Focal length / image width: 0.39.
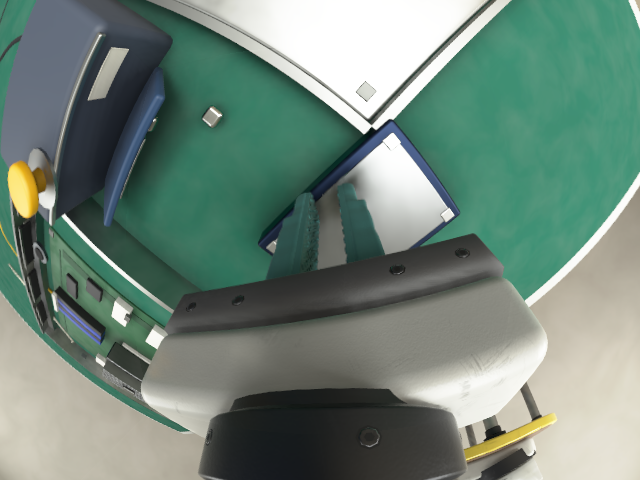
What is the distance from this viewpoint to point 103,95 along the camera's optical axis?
10.4 centimetres

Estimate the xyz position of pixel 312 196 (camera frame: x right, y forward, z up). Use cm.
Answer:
(-0.5, 17.7, 3.2)

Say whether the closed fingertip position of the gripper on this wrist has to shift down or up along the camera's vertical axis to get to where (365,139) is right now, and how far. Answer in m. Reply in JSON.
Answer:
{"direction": "up", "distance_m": 0.042}

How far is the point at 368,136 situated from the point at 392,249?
9.4cm

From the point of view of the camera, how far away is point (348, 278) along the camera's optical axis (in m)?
0.07

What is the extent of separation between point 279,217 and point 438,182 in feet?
0.43

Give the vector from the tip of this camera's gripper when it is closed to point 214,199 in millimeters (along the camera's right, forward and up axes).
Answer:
(-100, 21, 8)

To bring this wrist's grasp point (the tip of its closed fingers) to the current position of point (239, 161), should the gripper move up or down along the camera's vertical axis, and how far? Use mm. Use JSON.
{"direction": "up", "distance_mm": 36}

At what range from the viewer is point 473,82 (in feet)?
0.47

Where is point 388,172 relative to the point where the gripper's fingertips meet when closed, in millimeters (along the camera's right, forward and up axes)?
(43, -16, 20)

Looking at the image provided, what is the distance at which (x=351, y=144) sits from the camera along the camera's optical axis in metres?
0.18

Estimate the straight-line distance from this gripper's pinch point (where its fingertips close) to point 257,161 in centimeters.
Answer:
6.6

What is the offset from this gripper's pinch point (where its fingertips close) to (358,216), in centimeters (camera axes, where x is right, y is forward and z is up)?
(1.3, -6.0, -1.6)

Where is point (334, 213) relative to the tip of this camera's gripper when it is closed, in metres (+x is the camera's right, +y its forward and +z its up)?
(0.005, 0.002, -0.008)

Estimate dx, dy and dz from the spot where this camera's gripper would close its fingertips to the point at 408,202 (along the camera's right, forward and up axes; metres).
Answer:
(0.062, -0.004, 0.001)

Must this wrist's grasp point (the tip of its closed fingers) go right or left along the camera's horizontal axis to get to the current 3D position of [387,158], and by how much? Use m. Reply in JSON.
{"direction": "right", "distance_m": 0.041}

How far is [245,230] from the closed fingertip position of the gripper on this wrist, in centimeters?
8.5

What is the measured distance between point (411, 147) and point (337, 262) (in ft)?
0.36

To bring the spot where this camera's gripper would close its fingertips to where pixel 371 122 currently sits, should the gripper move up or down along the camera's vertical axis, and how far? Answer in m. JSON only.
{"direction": "up", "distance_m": 0.058}

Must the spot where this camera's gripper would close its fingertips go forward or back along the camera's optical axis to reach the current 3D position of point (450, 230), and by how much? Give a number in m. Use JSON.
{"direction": "forward", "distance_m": 0.032}
